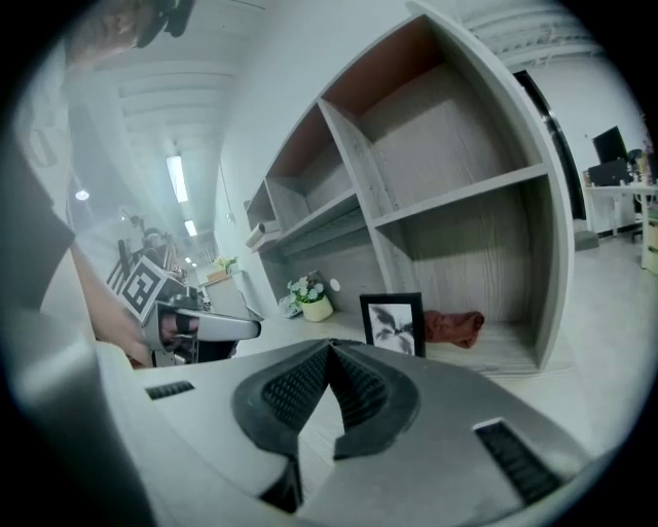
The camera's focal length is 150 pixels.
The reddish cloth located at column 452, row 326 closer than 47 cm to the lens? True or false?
true
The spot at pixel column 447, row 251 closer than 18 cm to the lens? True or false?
false
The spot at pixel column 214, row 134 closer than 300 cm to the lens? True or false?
true
